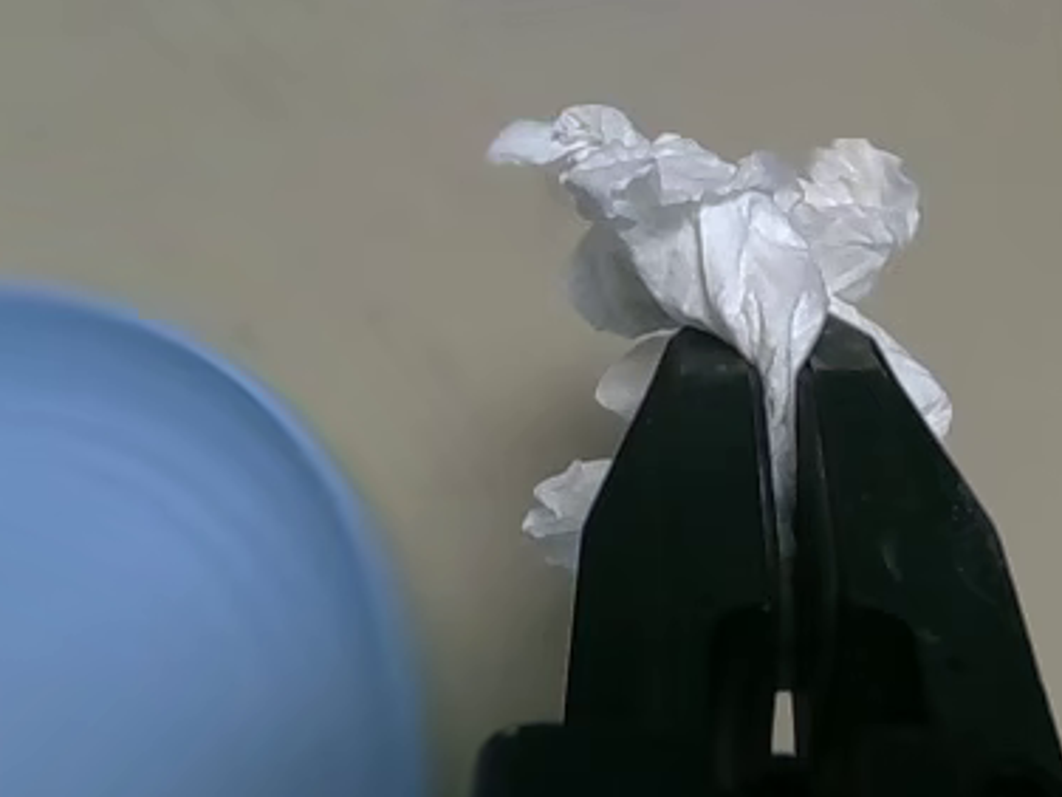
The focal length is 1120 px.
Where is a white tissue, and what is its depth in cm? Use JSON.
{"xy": [758, 247], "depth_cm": 11.4}
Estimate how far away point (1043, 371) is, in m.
0.220
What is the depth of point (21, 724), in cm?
16.5
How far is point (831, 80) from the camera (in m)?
0.273
